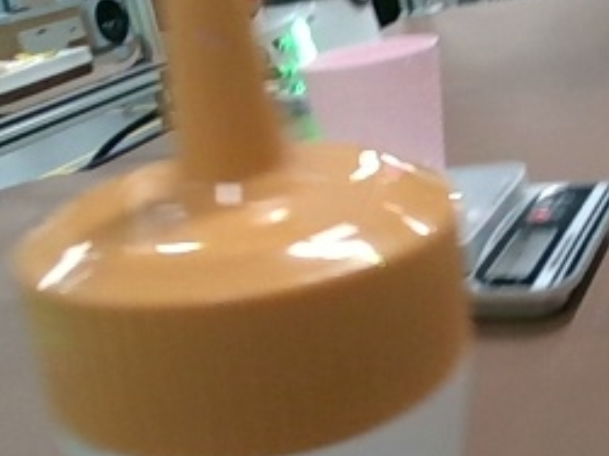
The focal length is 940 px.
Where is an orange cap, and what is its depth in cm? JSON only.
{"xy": [251, 299], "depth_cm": 8.9}
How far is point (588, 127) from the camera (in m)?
0.73
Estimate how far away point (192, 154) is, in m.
0.10
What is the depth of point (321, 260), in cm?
9.2
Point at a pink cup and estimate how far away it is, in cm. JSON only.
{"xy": [374, 93], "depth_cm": 46.9}
